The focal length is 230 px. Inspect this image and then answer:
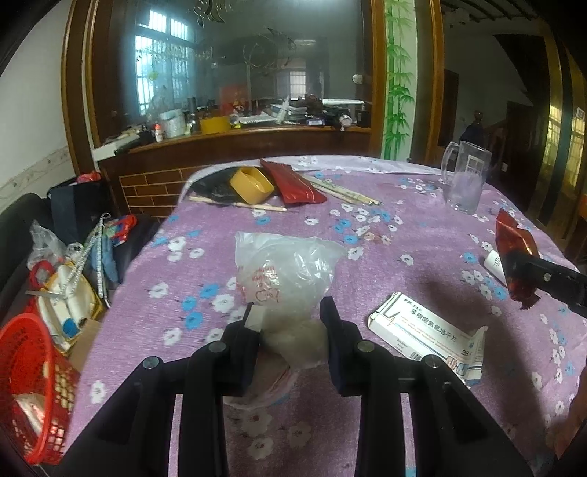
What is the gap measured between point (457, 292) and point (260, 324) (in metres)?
0.252

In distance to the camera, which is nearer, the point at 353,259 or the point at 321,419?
the point at 321,419

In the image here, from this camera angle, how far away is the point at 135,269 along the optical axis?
9.76 inches

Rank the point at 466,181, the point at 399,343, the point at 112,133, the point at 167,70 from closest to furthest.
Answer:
the point at 399,343, the point at 466,181, the point at 167,70, the point at 112,133

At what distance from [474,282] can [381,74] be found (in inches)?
28.55

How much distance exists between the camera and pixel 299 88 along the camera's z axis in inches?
28.60

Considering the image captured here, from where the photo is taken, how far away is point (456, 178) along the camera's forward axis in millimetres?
384

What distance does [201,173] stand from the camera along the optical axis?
0.441 m

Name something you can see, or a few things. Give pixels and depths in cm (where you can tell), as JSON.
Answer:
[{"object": "windows", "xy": [161, 70]}, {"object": "glass mug", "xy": [464, 176]}, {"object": "bench", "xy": [404, 228], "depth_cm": 32.9}, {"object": "yellow box", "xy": [253, 185], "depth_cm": 35.7}, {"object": "clear plastic bag", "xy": [286, 272]}, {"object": "wood-framed mirror", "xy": [228, 66]}]

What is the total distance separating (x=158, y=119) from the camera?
0.676m

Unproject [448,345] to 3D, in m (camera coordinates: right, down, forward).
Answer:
(0.140, 0.090, 0.151)

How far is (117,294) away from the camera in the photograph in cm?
21.6

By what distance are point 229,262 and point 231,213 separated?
0.121 meters

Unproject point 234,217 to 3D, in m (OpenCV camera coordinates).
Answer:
(-0.092, -0.046, 0.354)

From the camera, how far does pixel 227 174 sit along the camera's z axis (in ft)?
1.281

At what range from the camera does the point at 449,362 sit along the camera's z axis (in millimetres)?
139

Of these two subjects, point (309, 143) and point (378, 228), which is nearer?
point (378, 228)

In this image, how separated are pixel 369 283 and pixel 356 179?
0.325 m
